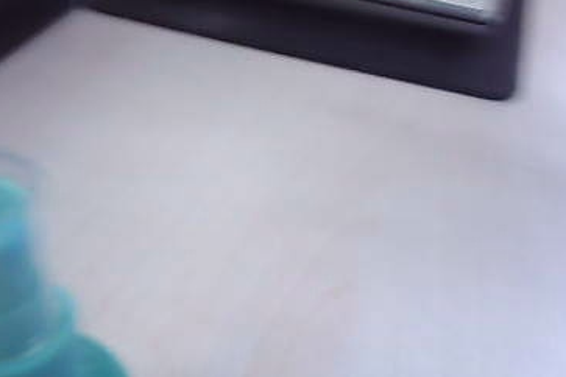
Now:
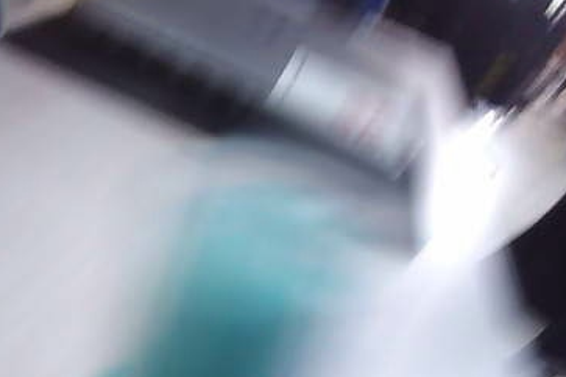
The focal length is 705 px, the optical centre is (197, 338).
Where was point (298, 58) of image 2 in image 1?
out of view
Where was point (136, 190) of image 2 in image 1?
[210, 105]
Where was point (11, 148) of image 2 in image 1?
[98, 96]
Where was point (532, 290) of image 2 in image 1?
out of view
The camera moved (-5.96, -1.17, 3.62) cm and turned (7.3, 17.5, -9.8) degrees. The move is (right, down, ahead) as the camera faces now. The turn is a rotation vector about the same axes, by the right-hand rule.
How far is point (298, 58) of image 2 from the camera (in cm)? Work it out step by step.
Match in image 1: out of view, so can't triangulate
Depth by eye ~ 54.9 cm
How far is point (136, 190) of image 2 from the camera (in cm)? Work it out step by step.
Match in image 1: (210, 105)
Lens distortion: small
With the camera's turn undone = (210, 105) rotated by (-7.3, -17.5, 9.8) degrees = (26, 182)
Parallax in x = 26 - 136 = -110 px
Pixels from centre = 26 - 197 = -171 px
Depth = (focal length * move right - pixels from centre * move ahead) / parallax = (705 * (-5.96) - (-171) * 3.62) / (-110) = (-4201.8 - (-619.02)) / (-110) = -3582.78 / (-110) = 32.6 cm
